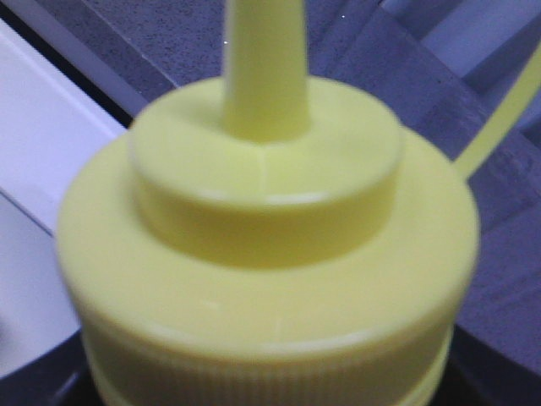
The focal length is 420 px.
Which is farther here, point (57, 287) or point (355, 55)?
point (355, 55)

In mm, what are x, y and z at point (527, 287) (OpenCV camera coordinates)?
(315, 114, 509)

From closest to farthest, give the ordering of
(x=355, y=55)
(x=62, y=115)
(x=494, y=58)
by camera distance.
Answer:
(x=62, y=115) < (x=355, y=55) < (x=494, y=58)

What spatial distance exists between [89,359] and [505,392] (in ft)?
0.205

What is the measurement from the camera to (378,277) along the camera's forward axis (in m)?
0.052

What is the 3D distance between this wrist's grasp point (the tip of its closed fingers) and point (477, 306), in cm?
39.7

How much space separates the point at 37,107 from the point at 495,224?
1.842ft

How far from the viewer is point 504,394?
0.061 metres

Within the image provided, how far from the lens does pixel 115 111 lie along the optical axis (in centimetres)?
44.7

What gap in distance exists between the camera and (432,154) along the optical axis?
2.73 inches

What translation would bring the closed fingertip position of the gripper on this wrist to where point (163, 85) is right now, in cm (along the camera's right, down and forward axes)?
(-9.8, -13.0, 26.2)

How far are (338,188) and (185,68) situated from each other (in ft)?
1.219

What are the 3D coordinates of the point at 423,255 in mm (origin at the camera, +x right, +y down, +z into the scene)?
(20, 8, 55)

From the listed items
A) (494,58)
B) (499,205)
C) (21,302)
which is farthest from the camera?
(494,58)

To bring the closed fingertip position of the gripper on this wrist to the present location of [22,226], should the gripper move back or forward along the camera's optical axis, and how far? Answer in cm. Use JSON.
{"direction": "forward", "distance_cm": 17.8}

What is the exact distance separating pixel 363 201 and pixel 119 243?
32mm

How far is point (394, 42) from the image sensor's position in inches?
30.29

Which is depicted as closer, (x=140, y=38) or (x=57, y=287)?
(x=57, y=287)

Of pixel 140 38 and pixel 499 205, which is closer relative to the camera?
pixel 140 38

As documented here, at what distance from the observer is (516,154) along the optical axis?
778mm

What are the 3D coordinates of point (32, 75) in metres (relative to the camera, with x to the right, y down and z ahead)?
(-0.233, -0.116, 0.416)

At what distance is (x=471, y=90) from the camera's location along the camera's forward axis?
2.831 ft

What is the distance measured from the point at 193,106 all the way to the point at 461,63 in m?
0.939

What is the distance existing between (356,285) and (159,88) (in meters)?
0.366

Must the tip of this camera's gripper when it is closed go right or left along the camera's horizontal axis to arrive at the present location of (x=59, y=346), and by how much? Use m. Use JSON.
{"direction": "left", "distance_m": 0.039}

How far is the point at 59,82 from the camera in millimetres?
429

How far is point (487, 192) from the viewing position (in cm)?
60.8
